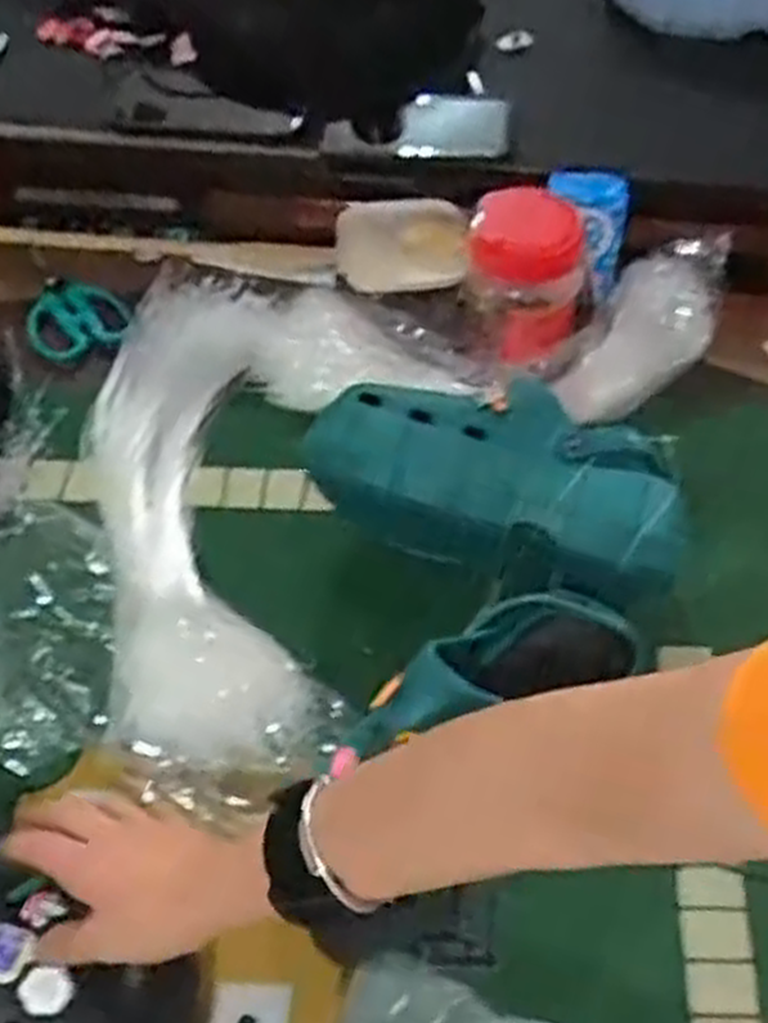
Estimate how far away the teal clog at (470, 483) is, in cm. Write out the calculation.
Endpoints: (318, 414), (683, 559)
True size ~ 27.9 cm
Size in the image = sqrt((683 - 318)**2 + (559 - 414)**2) = 393 px
Focal length ~ 1000 px
Distance from the camera = focal length * true size / size in the image = 1000 * 27.9 / 393 = 71.0 cm
